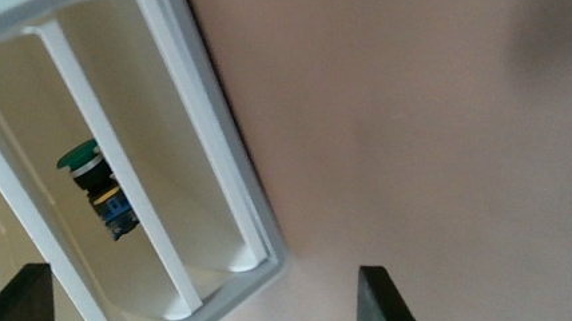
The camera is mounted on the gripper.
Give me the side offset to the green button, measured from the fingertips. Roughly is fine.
left: 11 cm
